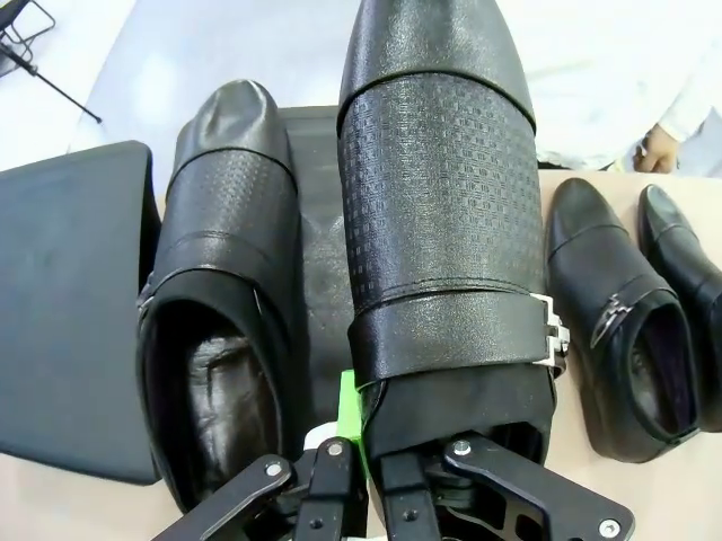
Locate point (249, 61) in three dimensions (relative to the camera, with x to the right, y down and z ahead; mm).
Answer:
(-465, -877, 1451)

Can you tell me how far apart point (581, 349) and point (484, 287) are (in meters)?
0.264

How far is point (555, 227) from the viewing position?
0.359 meters

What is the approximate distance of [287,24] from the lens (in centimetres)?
152.9

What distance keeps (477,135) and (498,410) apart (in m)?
0.073

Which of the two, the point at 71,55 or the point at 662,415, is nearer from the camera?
the point at 662,415

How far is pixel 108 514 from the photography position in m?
0.268

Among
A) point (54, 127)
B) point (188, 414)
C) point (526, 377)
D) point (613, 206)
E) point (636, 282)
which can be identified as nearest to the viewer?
point (526, 377)

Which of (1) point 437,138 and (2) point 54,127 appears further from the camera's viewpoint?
(2) point 54,127

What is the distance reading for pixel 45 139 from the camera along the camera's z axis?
1356 mm

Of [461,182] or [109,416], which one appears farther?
[109,416]

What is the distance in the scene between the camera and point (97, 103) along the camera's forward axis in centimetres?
140.9

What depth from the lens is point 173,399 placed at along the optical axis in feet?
0.566

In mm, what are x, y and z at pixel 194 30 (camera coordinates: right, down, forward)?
(-789, -1146, 1536)

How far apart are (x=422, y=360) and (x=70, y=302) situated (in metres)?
0.271

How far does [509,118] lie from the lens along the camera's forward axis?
0.112 m

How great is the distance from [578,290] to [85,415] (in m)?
0.401

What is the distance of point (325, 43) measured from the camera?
1.483m

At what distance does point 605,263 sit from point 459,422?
286mm

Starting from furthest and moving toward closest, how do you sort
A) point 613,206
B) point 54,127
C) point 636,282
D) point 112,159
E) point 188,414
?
point 54,127
point 613,206
point 636,282
point 112,159
point 188,414

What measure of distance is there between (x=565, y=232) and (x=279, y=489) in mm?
346

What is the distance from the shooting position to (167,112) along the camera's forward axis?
4.511 feet

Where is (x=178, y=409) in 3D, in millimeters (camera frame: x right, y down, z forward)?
(-89, 63, 174)
